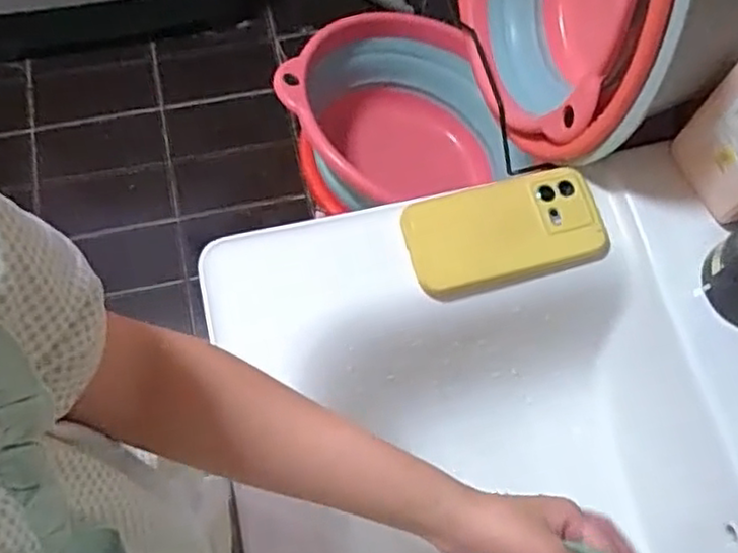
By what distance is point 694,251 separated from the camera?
23.49 inches

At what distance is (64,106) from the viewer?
1.738m

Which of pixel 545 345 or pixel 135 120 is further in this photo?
pixel 135 120

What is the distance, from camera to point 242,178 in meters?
1.655

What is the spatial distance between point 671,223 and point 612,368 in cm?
14.8

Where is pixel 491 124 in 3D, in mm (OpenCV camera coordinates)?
(195, -244, 1081)

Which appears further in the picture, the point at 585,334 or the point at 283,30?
the point at 283,30

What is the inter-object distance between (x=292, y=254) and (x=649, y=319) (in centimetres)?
33.3

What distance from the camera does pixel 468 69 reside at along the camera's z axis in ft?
3.399

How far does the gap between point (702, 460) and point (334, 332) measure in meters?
0.347

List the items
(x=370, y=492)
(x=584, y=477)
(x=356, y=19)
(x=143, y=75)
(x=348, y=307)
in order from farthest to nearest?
(x=143, y=75), (x=356, y=19), (x=584, y=477), (x=348, y=307), (x=370, y=492)

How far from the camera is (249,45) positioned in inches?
74.47

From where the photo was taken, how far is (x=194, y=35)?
6.018ft

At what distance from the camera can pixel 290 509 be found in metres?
0.524

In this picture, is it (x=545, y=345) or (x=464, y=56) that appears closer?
(x=545, y=345)

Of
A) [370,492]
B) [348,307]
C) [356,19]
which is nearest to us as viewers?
[370,492]

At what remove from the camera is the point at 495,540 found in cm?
40.9

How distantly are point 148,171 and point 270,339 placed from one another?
3.853 ft

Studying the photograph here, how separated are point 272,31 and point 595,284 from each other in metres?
1.532

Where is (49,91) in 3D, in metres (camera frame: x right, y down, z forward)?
(-0.813, -0.471, 1.718)

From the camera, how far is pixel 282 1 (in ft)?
6.117

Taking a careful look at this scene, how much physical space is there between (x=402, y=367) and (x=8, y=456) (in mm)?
394

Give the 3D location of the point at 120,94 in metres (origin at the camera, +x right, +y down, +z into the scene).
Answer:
(-0.650, -0.475, 1.763)
